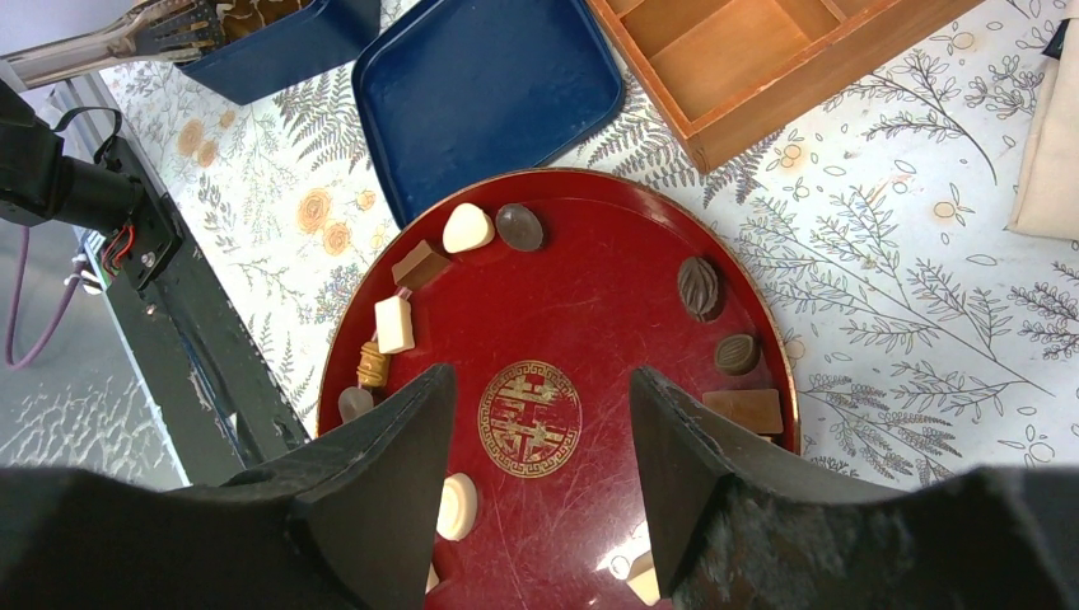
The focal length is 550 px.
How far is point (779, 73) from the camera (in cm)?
26.3
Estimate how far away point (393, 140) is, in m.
0.428
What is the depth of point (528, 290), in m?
0.350
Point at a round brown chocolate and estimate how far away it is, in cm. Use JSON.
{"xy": [739, 350], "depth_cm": 27.8}
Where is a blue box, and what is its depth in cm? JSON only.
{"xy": [312, 41], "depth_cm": 44.0}
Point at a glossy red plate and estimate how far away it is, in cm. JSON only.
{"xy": [545, 320], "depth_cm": 34.1}
